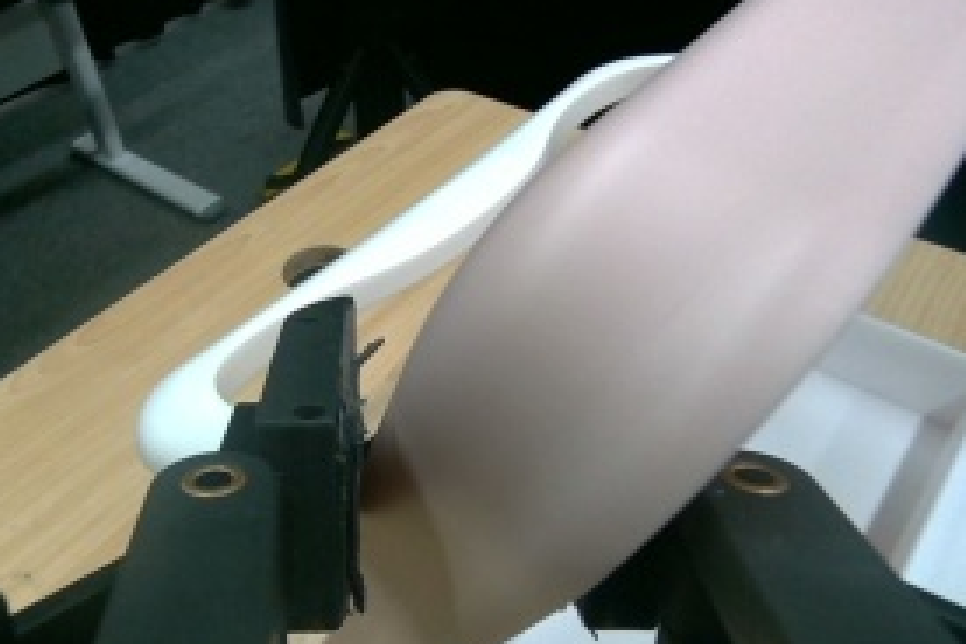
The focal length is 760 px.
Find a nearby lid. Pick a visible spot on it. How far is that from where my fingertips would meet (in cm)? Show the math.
Where the fingertips would meet: at (425, 349), depth ≈ 10.8 cm
Nearby lid: at (701, 278), depth ≈ 6.2 cm
Ahead = object depth − fingertip depth = 6.2 − 10.8 = -4.6 cm
Right of the fingertips ≈ 2.1 cm
Down from the fingertips ≈ -0.4 cm
Straight-line distance = √(ahead² + right² + down²) = √((-4.6)² + 2.1² + (-0.4)²) = 5.1 cm
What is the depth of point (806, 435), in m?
0.259
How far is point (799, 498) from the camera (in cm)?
7.6
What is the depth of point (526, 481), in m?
0.072
